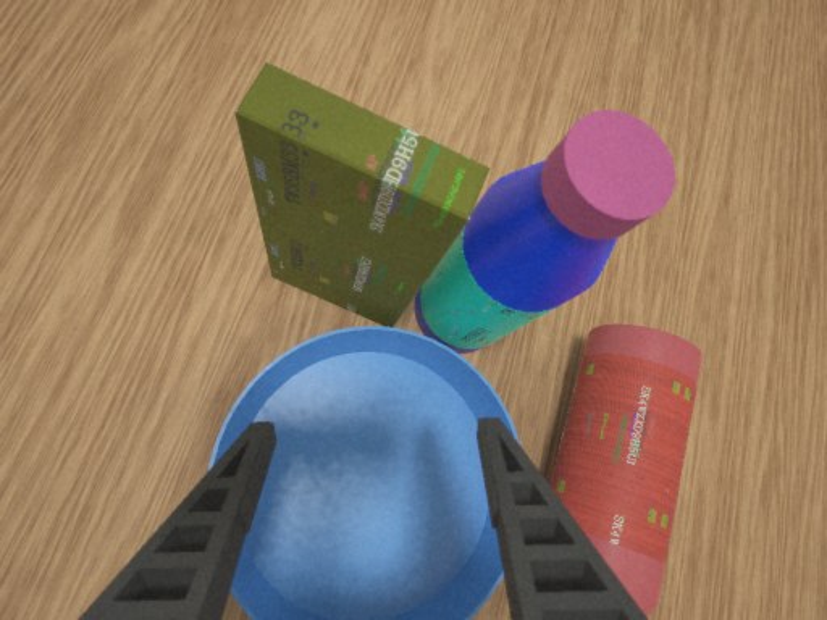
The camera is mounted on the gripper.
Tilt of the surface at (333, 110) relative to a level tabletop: 0 deg
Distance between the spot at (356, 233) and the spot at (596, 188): 7 centimeters
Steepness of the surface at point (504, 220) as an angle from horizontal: 71 deg
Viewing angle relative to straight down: 18 deg
